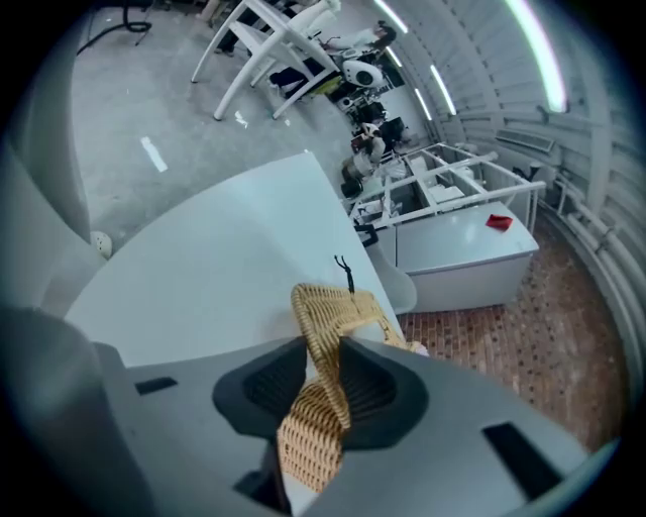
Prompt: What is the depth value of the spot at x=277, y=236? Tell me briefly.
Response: In this image, the depth of the spot at x=277, y=236 is roughly 169 mm.

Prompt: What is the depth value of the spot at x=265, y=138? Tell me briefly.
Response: In this image, the depth of the spot at x=265, y=138 is roughly 1142 mm.

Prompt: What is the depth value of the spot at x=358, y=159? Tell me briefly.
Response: In this image, the depth of the spot at x=358, y=159 is roughly 2013 mm.

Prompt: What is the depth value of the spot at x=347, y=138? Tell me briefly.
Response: In this image, the depth of the spot at x=347, y=138 is roughly 3017 mm.

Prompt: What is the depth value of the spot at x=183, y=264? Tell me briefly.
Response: In this image, the depth of the spot at x=183, y=264 is roughly 94 mm.

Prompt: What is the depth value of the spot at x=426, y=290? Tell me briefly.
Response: In this image, the depth of the spot at x=426, y=290 is roughly 893 mm.

